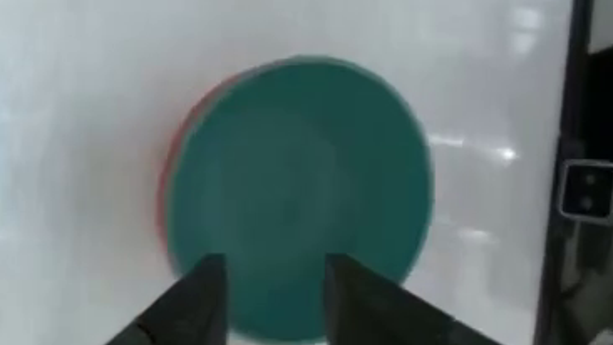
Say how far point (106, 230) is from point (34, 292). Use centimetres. About 5.7 cm.
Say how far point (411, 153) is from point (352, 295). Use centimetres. About 24.6 cm.
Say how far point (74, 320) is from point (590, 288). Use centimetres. About 40.1 cm.
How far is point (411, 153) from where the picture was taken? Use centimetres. About 32.6 cm.
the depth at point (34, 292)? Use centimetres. About 30.8 cm.
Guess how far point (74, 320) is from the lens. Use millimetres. About 319 mm.
